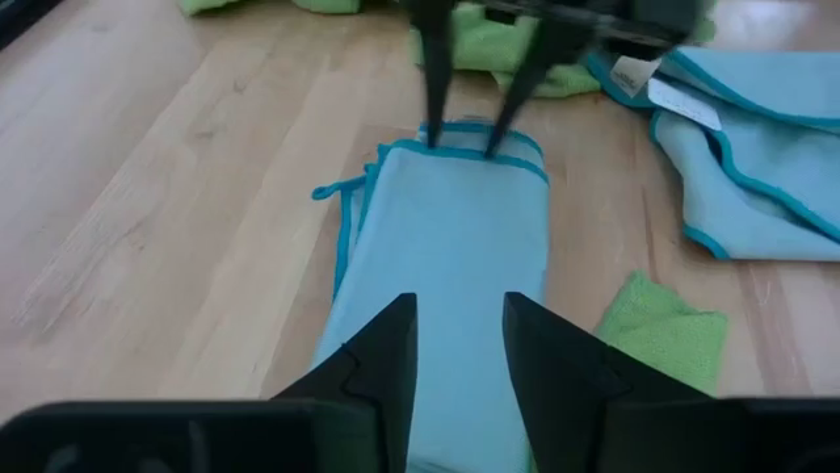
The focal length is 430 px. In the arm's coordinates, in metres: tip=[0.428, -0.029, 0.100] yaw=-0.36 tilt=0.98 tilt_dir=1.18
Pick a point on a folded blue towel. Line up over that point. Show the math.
Folded blue towel: at (446, 250)
Where the gripper would land: (440, 403)
Offset right in the image ≈ 0.004 m
Offset up in the image ≈ 0.072 m
Image right, in the arm's axes = (cos(yaw), sin(yaw)) = (cos(-0.36), sin(-0.36)) = (0.936, -0.352)
Image up, in the arm's axes = (-sin(yaw), cos(yaw)) = (0.352, 0.936)
Move = offset right * image right + offset up * image up = 0.004 * (0.936, -0.352) + 0.072 * (0.352, 0.936) = (0.029, 0.066) m
Goal = tip + move = (0.428, -0.029) + (0.029, 0.066) = (0.457, 0.037) m
Length of the move = sqrt(0.029^2 + 0.066^2) = 0.072 m
Already lined up (within 0.02 m)? 0.072 >= 0.02, so no
